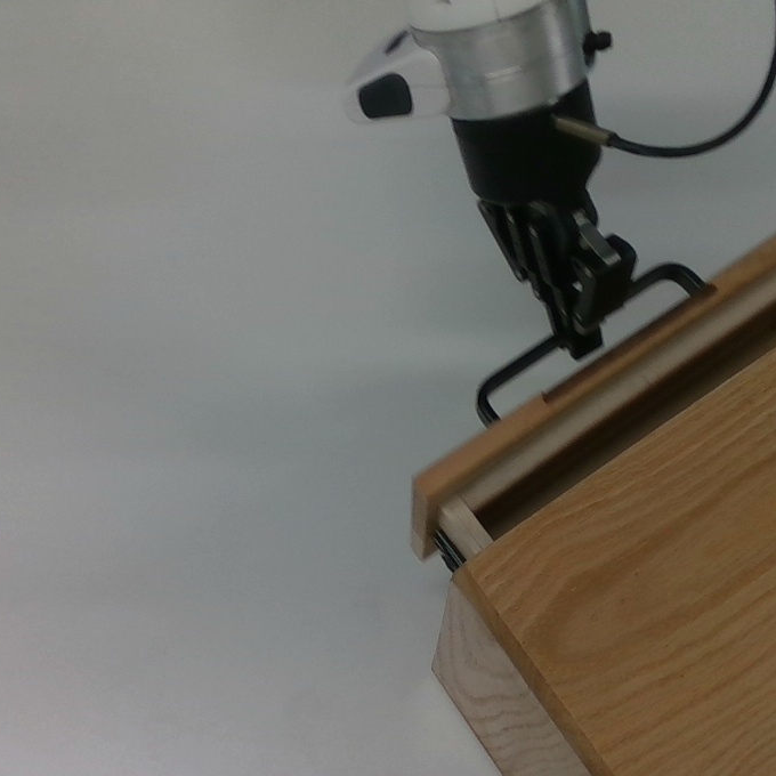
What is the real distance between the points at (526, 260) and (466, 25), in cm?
16.2
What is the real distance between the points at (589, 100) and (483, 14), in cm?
8.6
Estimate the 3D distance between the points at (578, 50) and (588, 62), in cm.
1.2
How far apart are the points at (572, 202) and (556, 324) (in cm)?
11.1
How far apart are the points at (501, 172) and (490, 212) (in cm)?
9.9
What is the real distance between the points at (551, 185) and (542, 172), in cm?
0.9
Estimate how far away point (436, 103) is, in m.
0.515
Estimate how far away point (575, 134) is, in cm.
52.3
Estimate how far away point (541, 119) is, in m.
0.513
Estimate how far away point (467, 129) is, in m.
0.531
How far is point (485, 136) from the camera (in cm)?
52.0
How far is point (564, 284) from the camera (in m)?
0.583
